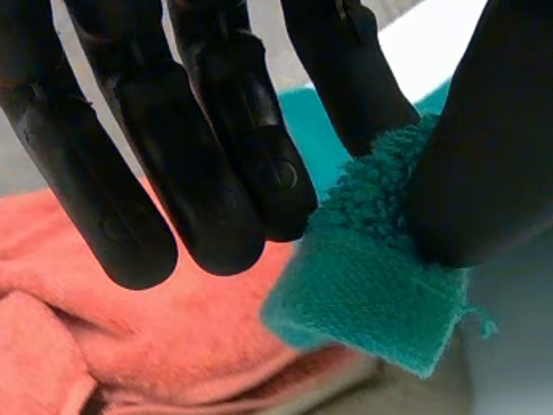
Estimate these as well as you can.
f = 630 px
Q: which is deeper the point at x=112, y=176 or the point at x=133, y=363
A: the point at x=133, y=363
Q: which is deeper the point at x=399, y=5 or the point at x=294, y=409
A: the point at x=399, y=5
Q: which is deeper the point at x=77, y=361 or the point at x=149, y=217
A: the point at x=77, y=361
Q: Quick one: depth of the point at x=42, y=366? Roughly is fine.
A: approx. 0.27 meters
